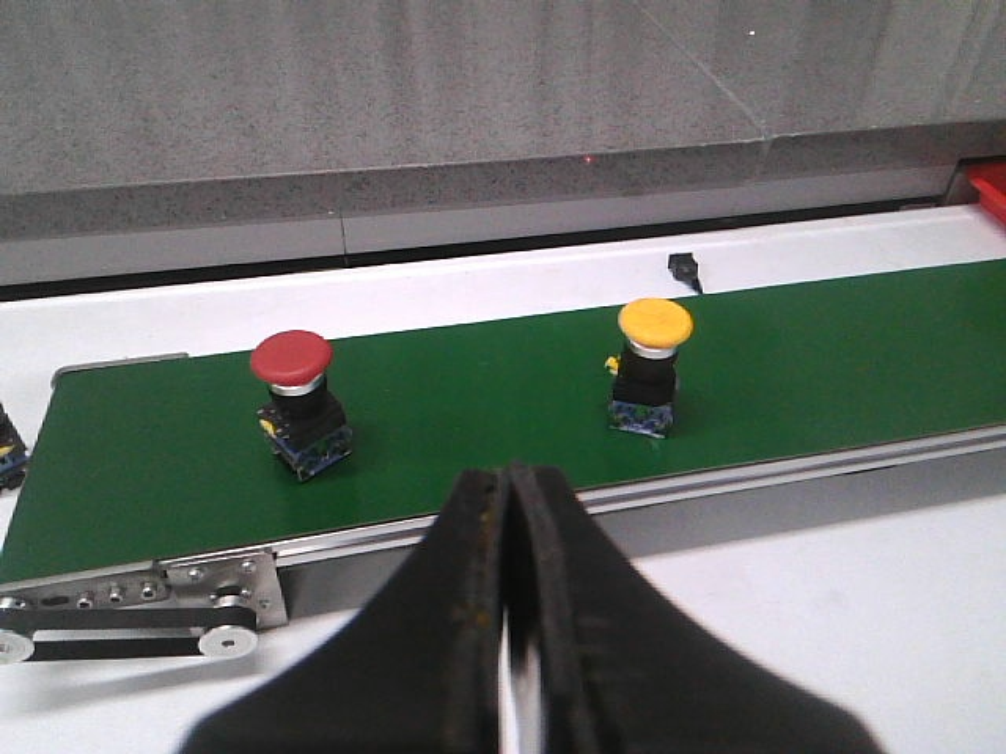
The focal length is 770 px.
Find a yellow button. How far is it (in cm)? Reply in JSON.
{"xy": [654, 322], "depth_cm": 40.2}
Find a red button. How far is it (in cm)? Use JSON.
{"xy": [291, 357], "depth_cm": 37.7}
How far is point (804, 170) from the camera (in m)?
0.694
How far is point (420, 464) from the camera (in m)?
0.420
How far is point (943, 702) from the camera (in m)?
0.392
